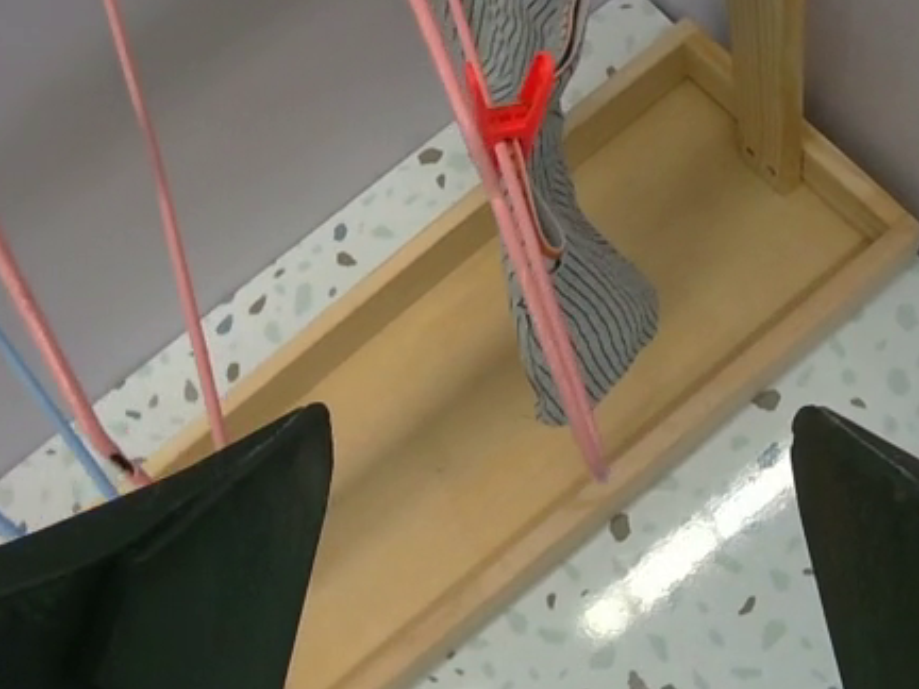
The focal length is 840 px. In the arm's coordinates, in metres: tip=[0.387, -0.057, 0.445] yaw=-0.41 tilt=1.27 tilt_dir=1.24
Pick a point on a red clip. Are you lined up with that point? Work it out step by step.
Red clip: at (515, 122)
Going straight down, the gripper lands at: (732, 596)
Error right in the image ≈ -0.032 m
Error up in the image ≈ 0.116 m
Image right, in the arm's axes = (cos(yaw), sin(yaw)) = (cos(-0.41), sin(-0.41)) = (0.917, -0.399)
Image up, in the arm's axes = (-sin(yaw), cos(yaw)) = (0.399, 0.917)
Move = error right * image right + error up * image up = -0.032 * (0.917, -0.399) + 0.116 * (0.399, 0.917) = (0.017, 0.119) m
Goal = tip + move = (0.387, -0.057) + (0.017, 0.119) = (0.404, 0.062) m
Distance to move = sqrt(0.017^2 + 0.119^2) = 0.120 m
Lined up (within 0.02 m)? 0.120 >= 0.02, so no
